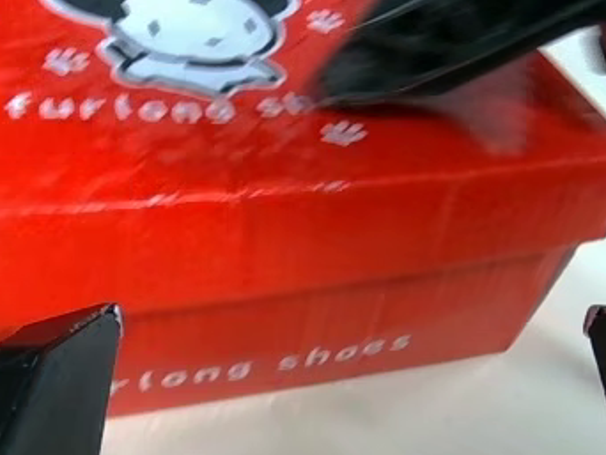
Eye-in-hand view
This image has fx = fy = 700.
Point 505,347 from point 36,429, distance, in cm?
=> About 17.1 centimeters apart.
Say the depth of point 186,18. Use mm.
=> Maybe 182 millimeters.
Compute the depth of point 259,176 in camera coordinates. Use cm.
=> Depth: 14.0 centimeters.
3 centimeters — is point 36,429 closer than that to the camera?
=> no
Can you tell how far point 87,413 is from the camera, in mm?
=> It's about 84 millimeters away.
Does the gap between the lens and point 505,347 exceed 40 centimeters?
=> no
